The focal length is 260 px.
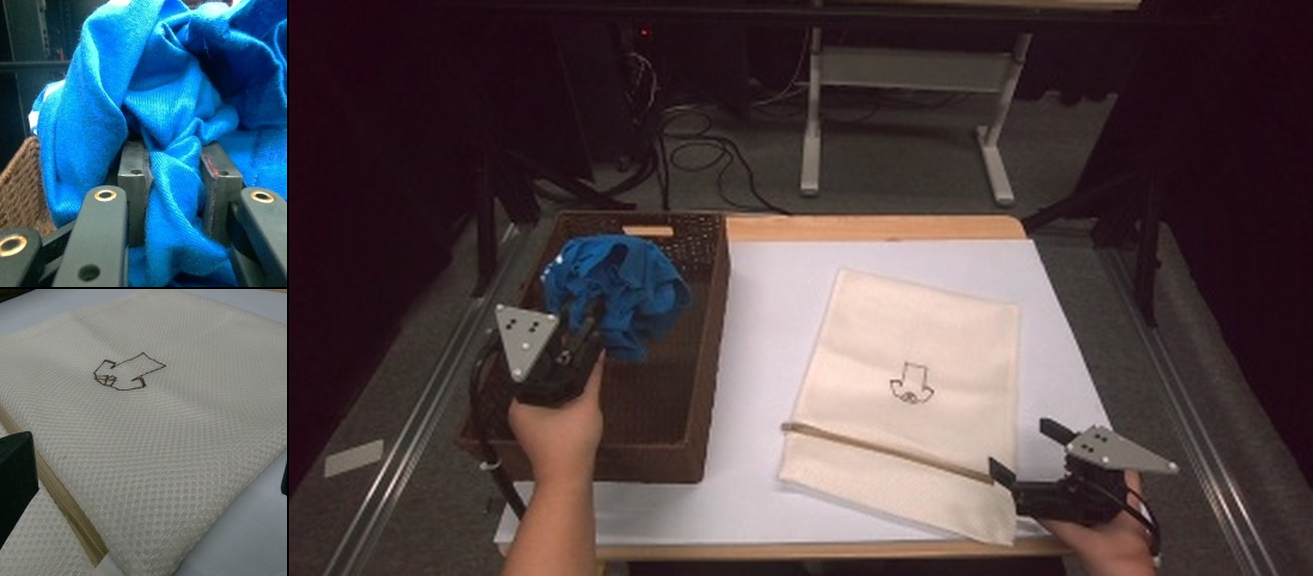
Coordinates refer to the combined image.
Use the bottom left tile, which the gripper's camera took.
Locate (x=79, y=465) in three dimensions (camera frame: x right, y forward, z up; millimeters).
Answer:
(-40, 162, -21)

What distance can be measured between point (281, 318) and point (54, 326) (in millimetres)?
282

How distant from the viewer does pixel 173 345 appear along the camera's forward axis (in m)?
0.277

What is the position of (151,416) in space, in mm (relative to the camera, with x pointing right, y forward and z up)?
(6, 199, 12)

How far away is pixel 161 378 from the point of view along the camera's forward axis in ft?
0.775

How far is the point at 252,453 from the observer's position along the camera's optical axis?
172 mm

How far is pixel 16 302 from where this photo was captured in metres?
0.387

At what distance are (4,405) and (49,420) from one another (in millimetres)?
55

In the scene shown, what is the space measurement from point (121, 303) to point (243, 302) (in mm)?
170

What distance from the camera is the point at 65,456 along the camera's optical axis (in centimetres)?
16.8

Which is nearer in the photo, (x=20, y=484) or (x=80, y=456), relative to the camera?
(x=20, y=484)

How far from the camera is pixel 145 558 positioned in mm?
127

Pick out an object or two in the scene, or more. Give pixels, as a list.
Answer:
- mesh bag [152, 426]

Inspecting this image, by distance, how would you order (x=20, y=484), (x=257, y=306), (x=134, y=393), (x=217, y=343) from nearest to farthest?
(x=20, y=484) < (x=134, y=393) < (x=217, y=343) < (x=257, y=306)

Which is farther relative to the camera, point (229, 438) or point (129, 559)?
point (229, 438)

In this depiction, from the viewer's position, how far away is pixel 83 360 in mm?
267

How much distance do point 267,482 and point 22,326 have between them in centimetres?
33.3

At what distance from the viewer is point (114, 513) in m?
0.141
